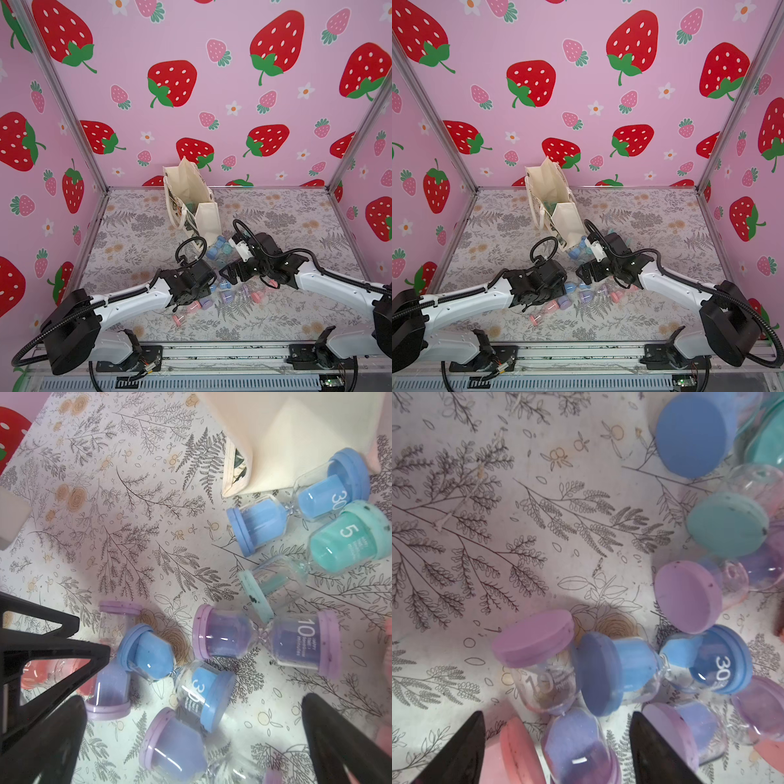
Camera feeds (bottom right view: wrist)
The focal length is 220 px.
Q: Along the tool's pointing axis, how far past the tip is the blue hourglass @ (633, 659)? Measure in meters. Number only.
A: 0.029
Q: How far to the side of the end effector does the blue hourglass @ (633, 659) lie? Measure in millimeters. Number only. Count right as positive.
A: 41
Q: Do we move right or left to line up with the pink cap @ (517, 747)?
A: left
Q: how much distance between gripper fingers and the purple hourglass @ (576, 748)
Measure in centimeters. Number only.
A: 3.6
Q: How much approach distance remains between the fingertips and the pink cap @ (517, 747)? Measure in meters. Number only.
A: 0.008
